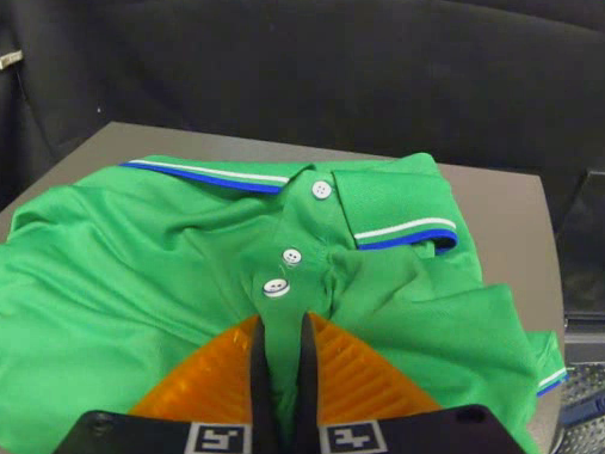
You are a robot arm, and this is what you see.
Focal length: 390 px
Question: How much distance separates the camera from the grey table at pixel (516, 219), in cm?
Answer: 21.5 cm.

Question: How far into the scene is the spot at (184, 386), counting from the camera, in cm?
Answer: 9.6 cm.

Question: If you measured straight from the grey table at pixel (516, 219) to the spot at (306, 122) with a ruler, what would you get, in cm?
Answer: 58.5 cm.

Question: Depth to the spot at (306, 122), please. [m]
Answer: 0.738 m.

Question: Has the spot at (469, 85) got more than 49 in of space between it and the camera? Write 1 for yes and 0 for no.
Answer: 0

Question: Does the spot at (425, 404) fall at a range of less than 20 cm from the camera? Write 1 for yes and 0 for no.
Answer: 1

